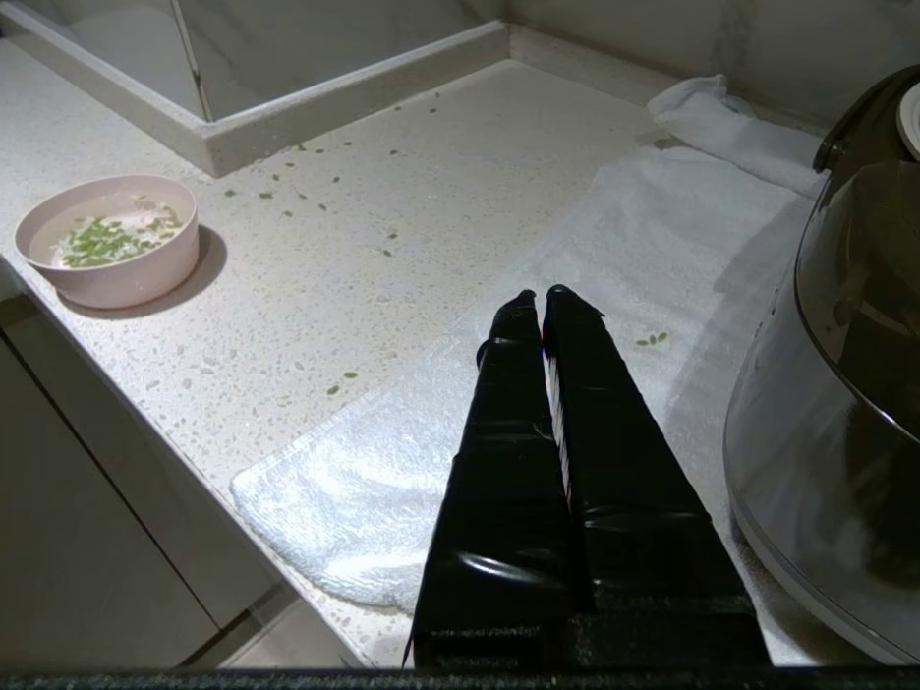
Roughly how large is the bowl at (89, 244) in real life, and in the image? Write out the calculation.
Real size ≈ 12.0 cm
Opposite edges: (18, 253), (196, 233)
Size in the image = √((196 − 18)² + (253 − 233)²) = 179 px
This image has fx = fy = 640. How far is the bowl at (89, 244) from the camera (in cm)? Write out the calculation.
Distance from the camera = focal length × real size / size in the image = 640 × 12.0 / 179 = 42.9 cm
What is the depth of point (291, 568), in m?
0.32
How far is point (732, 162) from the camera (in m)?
0.58
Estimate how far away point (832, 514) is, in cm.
23.3
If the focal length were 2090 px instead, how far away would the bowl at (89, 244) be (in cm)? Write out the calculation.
Distance from the camera = focal length × real size / size in the image = 2090 × 12.0 / 179 = 140.1 cm
